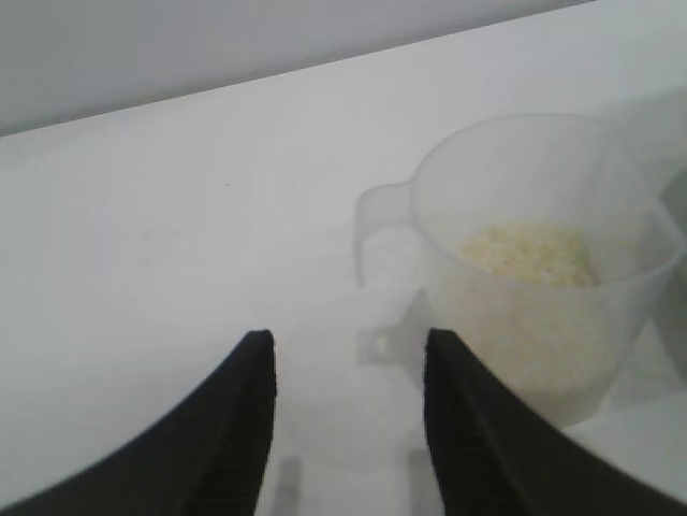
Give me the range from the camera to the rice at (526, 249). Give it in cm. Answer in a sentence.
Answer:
Its depth is about 18.6 centimetres.
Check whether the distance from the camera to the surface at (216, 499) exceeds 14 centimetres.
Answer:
No.
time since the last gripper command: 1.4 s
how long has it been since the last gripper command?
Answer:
it's been 1.4 seconds since the last gripper command.
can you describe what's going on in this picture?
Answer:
a see-through cup with a handle sits on a plain white surface, holding some pale, grainy-looking stuff. two dark gripper fingers reach in from the bottom, and part of a darker object shows at the right edge.
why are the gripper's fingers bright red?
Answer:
they're not red, the gripper's fingers are black.
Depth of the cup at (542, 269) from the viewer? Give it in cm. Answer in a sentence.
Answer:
I'd say 18.1 centimetres.
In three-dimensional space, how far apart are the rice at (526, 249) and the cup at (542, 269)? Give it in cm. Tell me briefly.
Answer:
Best guess: 0.9 centimetres.
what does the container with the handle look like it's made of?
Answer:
it looks like clear or slightly cloudy plastic.
